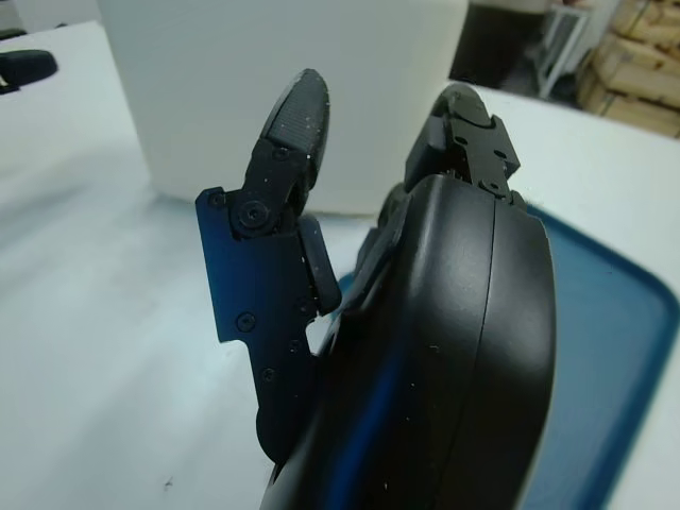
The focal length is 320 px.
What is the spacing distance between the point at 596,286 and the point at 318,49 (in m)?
0.258

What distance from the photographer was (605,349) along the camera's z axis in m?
0.207

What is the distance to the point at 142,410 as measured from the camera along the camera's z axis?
0.174 m

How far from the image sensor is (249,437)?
0.550ft

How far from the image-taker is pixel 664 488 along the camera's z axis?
0.156 metres

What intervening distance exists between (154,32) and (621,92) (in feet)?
5.981

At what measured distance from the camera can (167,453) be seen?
0.161m

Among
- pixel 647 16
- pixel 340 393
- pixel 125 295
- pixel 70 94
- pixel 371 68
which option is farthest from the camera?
pixel 647 16

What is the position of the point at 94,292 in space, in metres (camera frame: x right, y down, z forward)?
(-0.165, 0.029, 0.222)

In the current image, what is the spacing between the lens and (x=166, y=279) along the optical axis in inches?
9.14

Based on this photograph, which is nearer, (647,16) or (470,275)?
(470,275)

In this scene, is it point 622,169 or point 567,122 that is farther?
point 567,122

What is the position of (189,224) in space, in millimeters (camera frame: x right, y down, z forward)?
(-120, -22, 271)

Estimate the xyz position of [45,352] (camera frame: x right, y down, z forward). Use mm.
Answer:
(-174, 62, 191)

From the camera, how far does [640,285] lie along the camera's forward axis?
24.3 centimetres

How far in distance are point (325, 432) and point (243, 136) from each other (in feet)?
0.709

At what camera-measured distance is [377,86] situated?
191 millimetres

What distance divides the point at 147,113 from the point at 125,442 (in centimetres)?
21.2

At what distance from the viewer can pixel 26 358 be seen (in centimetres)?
18.8

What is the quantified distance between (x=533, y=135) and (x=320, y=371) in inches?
17.90

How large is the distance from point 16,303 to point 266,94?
0.219 m

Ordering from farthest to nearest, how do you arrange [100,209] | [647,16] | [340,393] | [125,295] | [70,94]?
[647,16], [70,94], [100,209], [125,295], [340,393]

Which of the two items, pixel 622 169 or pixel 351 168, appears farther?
pixel 622 169
